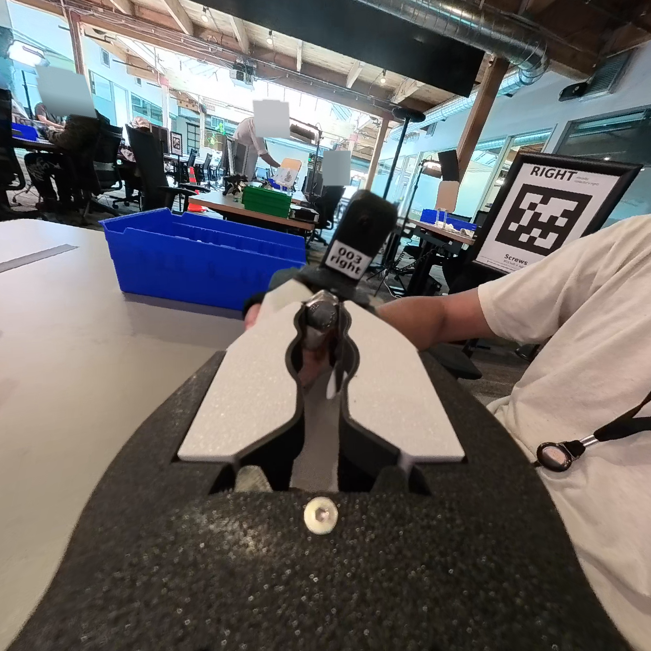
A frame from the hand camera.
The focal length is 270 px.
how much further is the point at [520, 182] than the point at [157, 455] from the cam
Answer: 65.9 cm
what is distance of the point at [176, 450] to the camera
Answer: 6.4 cm
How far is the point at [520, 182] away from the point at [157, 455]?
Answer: 95.3 cm
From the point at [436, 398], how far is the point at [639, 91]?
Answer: 492.0 cm
